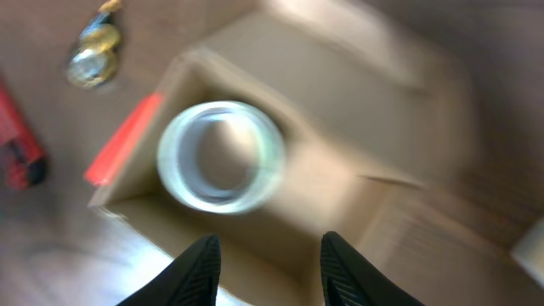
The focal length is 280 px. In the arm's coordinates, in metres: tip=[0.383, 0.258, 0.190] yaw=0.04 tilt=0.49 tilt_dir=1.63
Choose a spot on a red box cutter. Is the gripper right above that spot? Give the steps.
Red box cutter: pixel (21, 152)
Spot straight below the gripper: (272, 196)
Offset right in the image ≈ -0.264 m
Offset up in the image ≈ 0.045 m
Image right, in the arm's axes = (cos(yaw), sin(yaw)) = (cos(0.04), sin(0.04)) = (0.999, 0.040)
Image up, in the arm's axes = (-sin(yaw), cos(yaw)) = (-0.040, 0.999)
Move = offset right * image right + offset up * image up = -0.264 * (0.999, 0.040) + 0.045 * (-0.040, 0.999) = (-0.266, 0.034) m
Goal = tip + move = (0.383, 0.258) + (-0.266, 0.034) = (0.117, 0.292) m
Distance to move = sqrt((-0.266)^2 + 0.034^2) = 0.268 m
Lined up (within 0.02 m)? 0.268 >= 0.02, so no
